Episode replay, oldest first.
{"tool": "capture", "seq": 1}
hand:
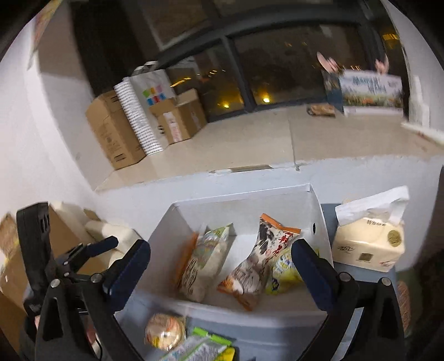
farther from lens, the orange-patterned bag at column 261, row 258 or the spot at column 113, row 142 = spot at column 113, row 142
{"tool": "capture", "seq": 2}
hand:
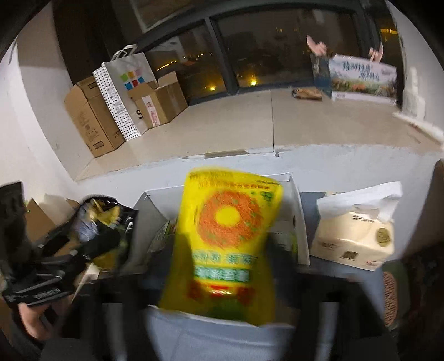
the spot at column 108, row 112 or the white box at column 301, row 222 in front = white box at column 301, row 222
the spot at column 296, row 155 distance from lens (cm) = 28.6
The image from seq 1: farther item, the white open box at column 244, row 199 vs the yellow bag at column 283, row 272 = white open box
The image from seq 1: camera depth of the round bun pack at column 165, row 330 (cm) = 22.0
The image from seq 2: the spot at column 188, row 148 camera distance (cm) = 39.6
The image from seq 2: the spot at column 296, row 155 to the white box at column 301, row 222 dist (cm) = 15.2
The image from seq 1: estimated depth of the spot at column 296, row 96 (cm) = 66.2
